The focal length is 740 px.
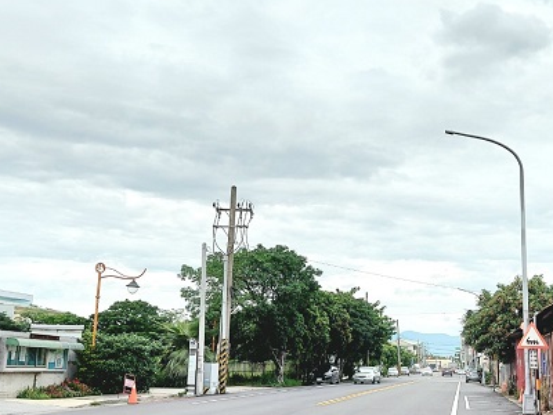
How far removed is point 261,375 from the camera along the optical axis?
192 ft

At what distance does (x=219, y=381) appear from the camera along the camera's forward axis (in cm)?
3890

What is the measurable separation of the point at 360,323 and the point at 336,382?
11101mm

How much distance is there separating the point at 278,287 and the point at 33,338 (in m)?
22.3

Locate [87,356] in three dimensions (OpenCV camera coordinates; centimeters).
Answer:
(-839, 665, 3335)

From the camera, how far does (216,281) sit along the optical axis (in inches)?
2042

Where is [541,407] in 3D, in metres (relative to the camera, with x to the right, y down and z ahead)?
(9.19, 6.94, 24.88)

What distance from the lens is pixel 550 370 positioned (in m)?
26.7

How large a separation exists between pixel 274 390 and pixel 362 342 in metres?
34.7

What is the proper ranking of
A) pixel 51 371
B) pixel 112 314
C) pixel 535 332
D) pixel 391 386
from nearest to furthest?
1. pixel 535 332
2. pixel 51 371
3. pixel 391 386
4. pixel 112 314

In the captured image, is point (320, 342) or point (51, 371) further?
point (320, 342)

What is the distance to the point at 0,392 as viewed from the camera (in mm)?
28805

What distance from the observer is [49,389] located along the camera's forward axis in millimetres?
30614

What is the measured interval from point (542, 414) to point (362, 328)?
51.2m

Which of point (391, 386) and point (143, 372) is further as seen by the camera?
point (391, 386)

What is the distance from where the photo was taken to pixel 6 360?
94.4ft

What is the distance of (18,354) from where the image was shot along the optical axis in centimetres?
2969

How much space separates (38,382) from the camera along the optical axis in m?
31.0

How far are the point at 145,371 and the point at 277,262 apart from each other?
18.1 meters

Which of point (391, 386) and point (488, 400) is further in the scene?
point (391, 386)

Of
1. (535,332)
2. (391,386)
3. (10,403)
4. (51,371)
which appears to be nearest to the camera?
(535,332)

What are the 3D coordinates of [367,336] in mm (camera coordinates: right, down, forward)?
(9372, 13396, 75702)

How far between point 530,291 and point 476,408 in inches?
530
